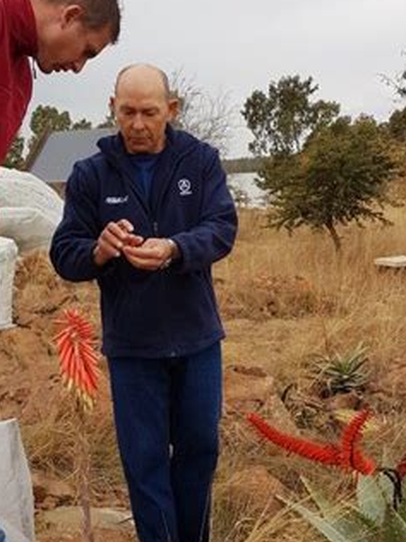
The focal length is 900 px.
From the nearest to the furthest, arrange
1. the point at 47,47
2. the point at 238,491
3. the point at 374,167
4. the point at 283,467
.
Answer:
1. the point at 47,47
2. the point at 238,491
3. the point at 283,467
4. the point at 374,167

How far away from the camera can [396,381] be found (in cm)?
587

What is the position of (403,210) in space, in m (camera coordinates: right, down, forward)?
(3.83, -1.17, 17.24)

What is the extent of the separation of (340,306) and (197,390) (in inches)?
251

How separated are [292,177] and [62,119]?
135 ft

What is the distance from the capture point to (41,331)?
8038 millimetres

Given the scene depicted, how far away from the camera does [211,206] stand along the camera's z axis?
2.82 metres

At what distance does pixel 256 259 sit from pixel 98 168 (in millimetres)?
9492

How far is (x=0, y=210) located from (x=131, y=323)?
7.94m

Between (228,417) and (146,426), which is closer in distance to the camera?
(146,426)

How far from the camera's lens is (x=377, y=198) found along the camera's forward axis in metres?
13.1

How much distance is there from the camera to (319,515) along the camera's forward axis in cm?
299

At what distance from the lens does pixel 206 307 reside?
282cm

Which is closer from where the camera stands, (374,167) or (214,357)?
(214,357)

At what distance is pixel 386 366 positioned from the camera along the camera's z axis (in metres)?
6.23

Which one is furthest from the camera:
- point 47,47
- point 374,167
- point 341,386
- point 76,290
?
point 374,167

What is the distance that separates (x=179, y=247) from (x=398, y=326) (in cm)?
467

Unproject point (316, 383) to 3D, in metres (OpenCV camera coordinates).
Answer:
(0.75, 0.75, 6.02)

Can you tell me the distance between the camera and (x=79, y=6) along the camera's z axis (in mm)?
2532

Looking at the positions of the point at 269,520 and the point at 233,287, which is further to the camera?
the point at 233,287

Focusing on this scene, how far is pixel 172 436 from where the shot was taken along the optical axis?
2930 mm

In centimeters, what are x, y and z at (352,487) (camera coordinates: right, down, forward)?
(61, 89, 372)

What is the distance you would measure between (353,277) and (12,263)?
4265 mm
